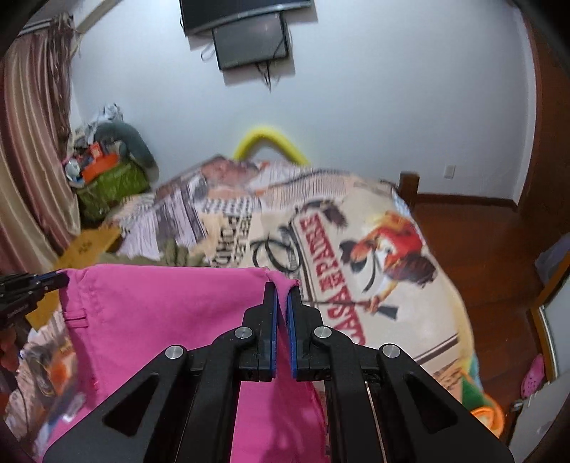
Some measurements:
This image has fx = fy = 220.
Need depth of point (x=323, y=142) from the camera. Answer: Around 1.220 metres
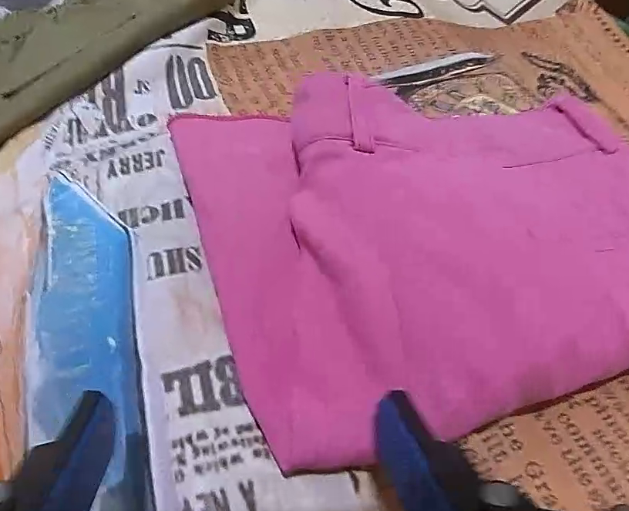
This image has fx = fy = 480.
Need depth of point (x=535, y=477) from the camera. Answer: Around 0.130 metres
